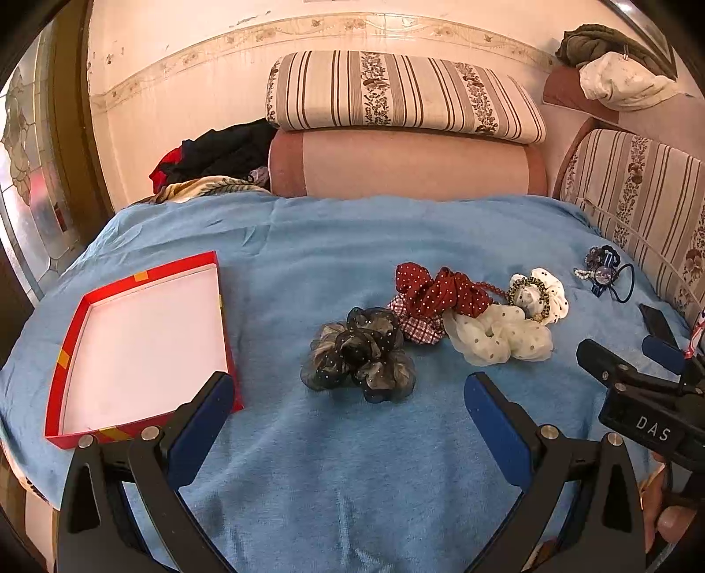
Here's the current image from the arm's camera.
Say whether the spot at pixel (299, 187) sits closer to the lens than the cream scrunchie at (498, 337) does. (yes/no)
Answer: No.
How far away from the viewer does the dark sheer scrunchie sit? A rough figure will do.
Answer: Estimated at 21 cm.
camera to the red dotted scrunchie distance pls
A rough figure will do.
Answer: Roughly 25 cm.
